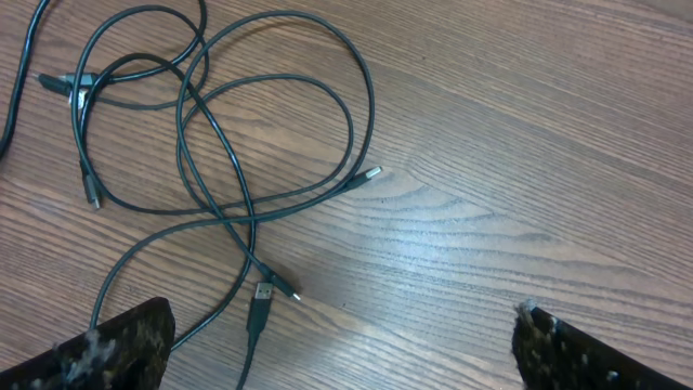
Is point (x=561, y=187) more distant from the camera than 20 cm?
1: Yes
2: No
Answer: 1
which one closer to camera, point (x=524, y=181) or point (x=614, y=355)?
1: point (x=524, y=181)
2: point (x=614, y=355)
Answer: 2
Distance of point (x=640, y=232) relative to point (x=561, y=187)?
1: 8 cm
2: 5 cm
Answer: 1
Less than 49 cm between the lens and point (x=120, y=109)?
1: Yes
2: No
Answer: 1
